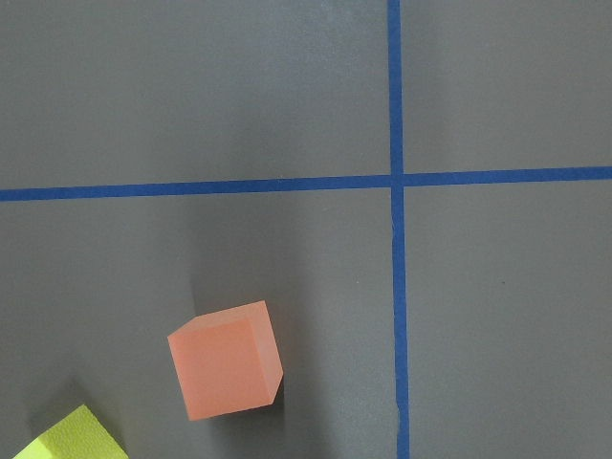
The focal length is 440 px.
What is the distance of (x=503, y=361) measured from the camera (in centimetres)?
35.2

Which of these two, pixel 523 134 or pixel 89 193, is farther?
pixel 89 193

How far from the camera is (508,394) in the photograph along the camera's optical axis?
353 mm

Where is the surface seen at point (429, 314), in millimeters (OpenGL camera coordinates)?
(100, -68, -355)

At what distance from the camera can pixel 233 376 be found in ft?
0.993

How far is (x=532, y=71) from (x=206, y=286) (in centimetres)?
31.1

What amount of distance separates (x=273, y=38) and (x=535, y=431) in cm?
37.8

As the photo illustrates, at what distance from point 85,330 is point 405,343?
0.883ft

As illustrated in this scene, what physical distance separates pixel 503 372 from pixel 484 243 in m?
0.104

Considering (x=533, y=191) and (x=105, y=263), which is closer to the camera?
(x=533, y=191)

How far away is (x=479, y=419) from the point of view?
0.355 meters

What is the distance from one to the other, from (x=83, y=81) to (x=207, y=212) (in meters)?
0.151

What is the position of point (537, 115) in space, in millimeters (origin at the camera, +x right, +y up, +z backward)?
(181, 88, -344)

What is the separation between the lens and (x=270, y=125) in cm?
35.9

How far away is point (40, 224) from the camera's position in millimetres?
378

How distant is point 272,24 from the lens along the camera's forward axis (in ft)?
1.170

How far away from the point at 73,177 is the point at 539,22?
1.300 ft

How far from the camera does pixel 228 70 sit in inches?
14.19

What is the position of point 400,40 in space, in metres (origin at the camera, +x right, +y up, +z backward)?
(0.075, 0.149, -0.349)

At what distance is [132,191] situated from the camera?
0.370 metres

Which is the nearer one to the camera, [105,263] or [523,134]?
[523,134]
